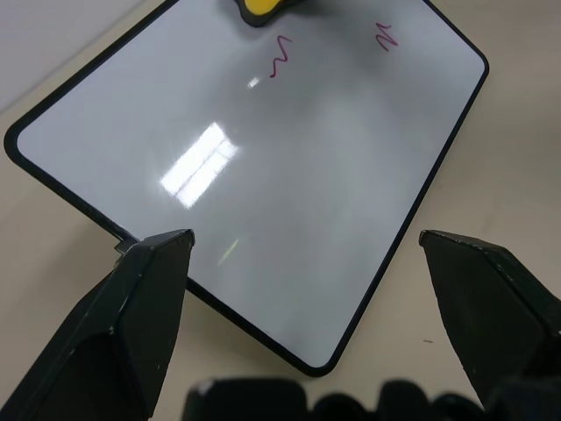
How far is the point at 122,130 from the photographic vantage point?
6.62 inches

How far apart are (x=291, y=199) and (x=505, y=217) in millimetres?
138

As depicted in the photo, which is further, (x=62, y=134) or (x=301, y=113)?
(x=301, y=113)

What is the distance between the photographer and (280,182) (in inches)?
7.68

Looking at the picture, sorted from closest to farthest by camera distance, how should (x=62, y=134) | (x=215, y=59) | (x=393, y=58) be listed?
1. (x=62, y=134)
2. (x=215, y=59)
3. (x=393, y=58)

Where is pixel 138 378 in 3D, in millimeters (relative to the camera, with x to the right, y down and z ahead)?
(-27, 31, 65)

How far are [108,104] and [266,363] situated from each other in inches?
6.41

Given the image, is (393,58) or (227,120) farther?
(393,58)

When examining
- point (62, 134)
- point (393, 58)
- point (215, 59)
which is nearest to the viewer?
point (62, 134)

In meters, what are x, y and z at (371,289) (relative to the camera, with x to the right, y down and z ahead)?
(0.052, 0.045, 0.201)

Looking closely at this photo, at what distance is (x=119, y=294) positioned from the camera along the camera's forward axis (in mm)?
64

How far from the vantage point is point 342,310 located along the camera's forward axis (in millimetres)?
194

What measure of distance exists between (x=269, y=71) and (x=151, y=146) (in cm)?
8.3

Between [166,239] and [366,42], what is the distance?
214 mm

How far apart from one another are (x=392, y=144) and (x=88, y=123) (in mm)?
176

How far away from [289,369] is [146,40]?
0.20 m

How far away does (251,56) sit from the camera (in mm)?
202

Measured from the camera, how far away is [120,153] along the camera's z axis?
16.6 centimetres

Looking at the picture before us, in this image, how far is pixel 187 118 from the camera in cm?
18.1

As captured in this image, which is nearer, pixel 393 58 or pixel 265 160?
pixel 265 160

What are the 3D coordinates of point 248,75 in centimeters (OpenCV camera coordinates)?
(-1.9, -7.8, 19.9)

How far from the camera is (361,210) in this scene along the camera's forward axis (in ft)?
0.69

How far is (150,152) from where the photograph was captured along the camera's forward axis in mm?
172
